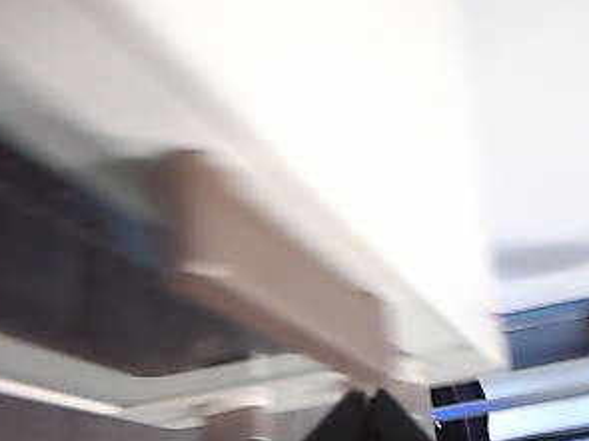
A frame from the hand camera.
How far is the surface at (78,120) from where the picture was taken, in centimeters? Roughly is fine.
18 cm
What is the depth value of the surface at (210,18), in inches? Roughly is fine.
7 in
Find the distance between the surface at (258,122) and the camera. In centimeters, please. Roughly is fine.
18 cm
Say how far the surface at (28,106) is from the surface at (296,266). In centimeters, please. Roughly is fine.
8 cm
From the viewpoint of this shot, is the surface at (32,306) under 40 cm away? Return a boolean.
True
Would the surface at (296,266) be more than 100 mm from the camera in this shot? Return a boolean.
True
